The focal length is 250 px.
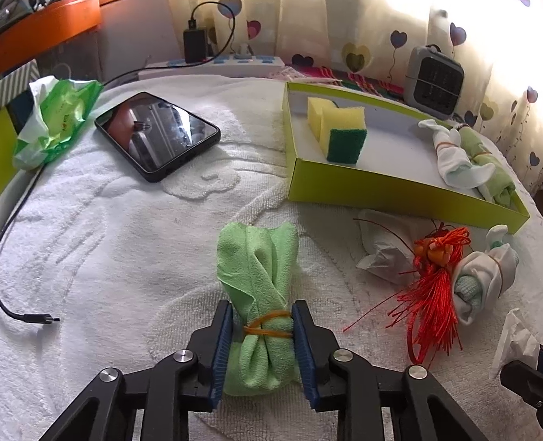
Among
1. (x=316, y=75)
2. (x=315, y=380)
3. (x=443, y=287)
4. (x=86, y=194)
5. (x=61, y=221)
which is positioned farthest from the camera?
(x=316, y=75)

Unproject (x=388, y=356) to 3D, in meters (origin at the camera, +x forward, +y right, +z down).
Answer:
(0.110, 0.065, 0.072)

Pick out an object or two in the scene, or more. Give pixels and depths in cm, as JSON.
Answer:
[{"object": "soft green cloth", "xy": [259, 288], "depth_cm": 11.3}]

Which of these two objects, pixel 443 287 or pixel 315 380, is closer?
pixel 315 380

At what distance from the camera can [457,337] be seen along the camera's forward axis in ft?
0.383

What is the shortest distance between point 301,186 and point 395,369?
12.4 cm

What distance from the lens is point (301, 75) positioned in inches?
12.79

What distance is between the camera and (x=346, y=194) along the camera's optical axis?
162 mm

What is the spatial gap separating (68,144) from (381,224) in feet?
1.042

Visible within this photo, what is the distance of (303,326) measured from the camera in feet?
0.305

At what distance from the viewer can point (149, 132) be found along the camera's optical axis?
201mm

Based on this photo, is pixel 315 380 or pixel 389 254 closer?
pixel 315 380

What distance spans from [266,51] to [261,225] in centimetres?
45.0

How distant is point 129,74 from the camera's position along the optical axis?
35.1 centimetres

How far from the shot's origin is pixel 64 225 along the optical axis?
14.3cm

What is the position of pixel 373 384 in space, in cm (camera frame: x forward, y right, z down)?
(5.9, 3.2, 4.8)

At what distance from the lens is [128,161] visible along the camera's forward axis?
0.191 meters

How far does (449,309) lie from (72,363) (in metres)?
0.215
